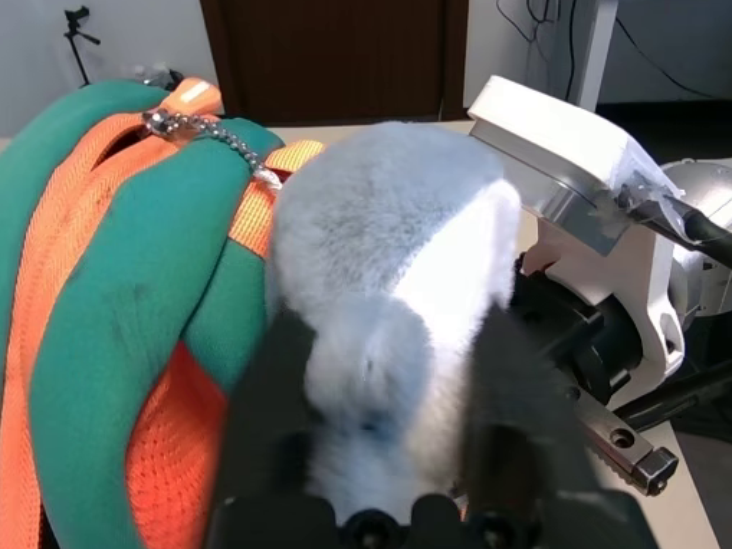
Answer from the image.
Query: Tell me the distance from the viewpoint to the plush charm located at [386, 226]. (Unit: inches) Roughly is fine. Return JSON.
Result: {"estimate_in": 4}
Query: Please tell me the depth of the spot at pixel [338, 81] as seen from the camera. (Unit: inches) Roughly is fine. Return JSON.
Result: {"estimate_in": 90}
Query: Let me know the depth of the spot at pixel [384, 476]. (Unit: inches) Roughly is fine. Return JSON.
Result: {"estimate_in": 3}
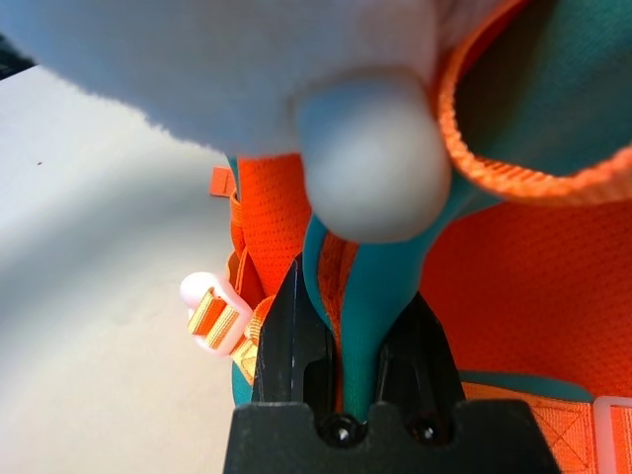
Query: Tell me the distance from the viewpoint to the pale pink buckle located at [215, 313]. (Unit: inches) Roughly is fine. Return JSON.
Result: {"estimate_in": 6}
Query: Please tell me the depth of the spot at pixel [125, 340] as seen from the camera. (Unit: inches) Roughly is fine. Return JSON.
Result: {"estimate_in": 10}
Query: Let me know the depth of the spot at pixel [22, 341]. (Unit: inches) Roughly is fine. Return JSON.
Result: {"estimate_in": 10}
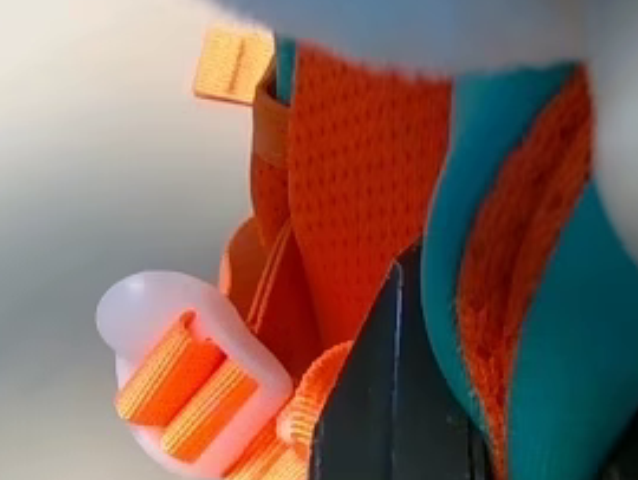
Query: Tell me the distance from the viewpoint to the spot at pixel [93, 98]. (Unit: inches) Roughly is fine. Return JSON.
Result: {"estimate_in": 13}
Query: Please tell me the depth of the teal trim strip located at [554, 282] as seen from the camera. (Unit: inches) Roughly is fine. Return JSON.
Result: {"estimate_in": 3}
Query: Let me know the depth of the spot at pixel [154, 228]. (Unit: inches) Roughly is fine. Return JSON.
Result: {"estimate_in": 12}
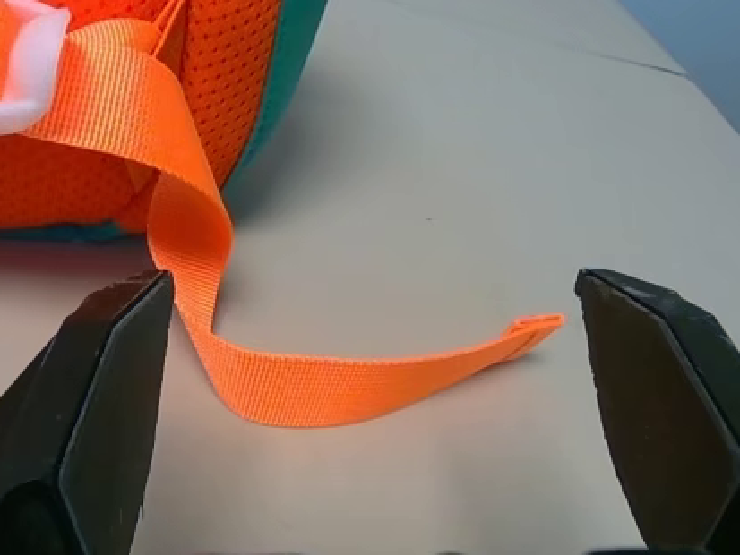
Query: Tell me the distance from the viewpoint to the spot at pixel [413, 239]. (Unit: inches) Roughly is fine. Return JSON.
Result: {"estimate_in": 10}
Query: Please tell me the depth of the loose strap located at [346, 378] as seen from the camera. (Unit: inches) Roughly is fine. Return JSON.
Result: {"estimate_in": 7}
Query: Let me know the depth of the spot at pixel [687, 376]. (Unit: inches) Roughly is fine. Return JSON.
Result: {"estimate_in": 4}
